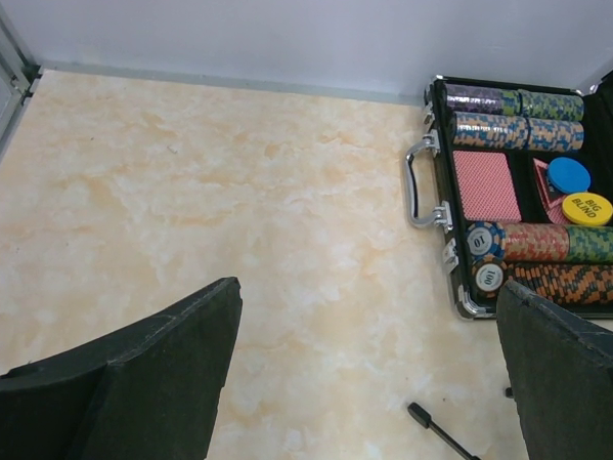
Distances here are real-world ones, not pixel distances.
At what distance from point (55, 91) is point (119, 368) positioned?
0.535 metres

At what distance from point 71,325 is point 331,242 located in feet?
0.777

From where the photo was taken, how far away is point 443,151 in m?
0.462

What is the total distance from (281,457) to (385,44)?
44.5 centimetres

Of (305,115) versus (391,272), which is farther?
(305,115)

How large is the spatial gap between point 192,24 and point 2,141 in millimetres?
234

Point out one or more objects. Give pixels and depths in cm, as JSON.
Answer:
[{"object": "tripod leg", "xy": [445, 440], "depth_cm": 35.4}]

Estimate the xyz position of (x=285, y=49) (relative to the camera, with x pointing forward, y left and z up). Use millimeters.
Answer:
(532, 24, 213)

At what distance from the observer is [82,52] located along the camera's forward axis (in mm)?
553

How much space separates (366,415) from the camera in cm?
36.5

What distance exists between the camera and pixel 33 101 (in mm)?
519

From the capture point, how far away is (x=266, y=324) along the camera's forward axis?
1.318ft

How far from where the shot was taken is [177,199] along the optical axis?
0.463m

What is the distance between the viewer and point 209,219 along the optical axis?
45.3 cm

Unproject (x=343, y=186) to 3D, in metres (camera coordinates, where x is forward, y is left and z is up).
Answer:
(0.478, -0.041, 0.046)

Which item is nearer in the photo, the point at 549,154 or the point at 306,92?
the point at 549,154

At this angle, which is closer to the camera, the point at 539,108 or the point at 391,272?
the point at 391,272

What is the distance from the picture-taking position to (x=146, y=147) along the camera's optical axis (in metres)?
0.494
